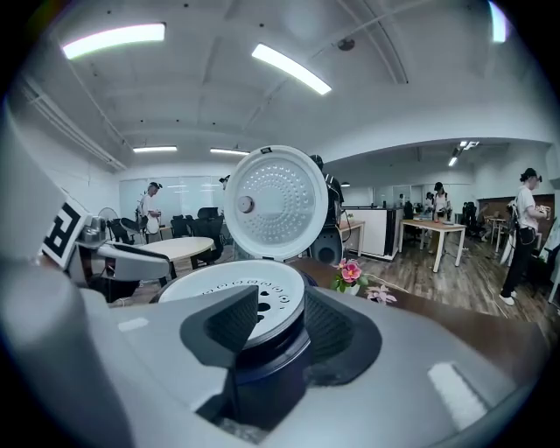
Query: the spot at x=398, y=190 or the spot at x=372, y=196 nearer to camera
Result: The spot at x=398, y=190.
Query: What's the straight distance from the spot at x=398, y=190 over to the spot at x=294, y=185?
Result: 20.1 ft.
Query: Depth comparison between the spot at x=380, y=276 and the spot at x=172, y=185: which is farther?
Result: The spot at x=172, y=185.
Query: Farther one, the spot at x=199, y=123 or the spot at x=228, y=105?
Result: The spot at x=199, y=123.
